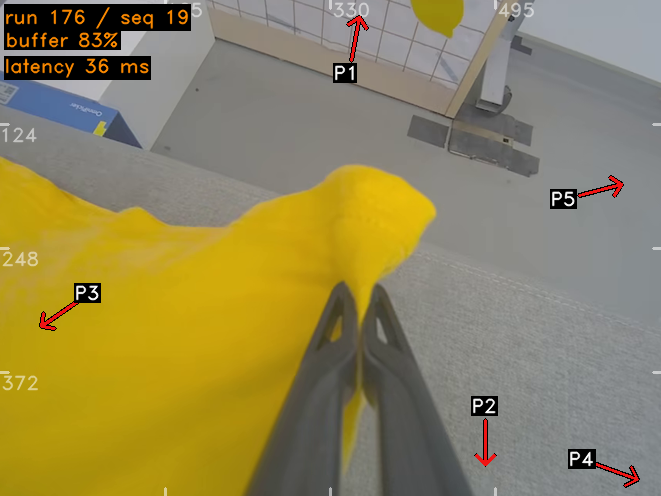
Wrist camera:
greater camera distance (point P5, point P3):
point P5
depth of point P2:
7.4 in
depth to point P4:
7.7 in
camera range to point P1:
23.4 in
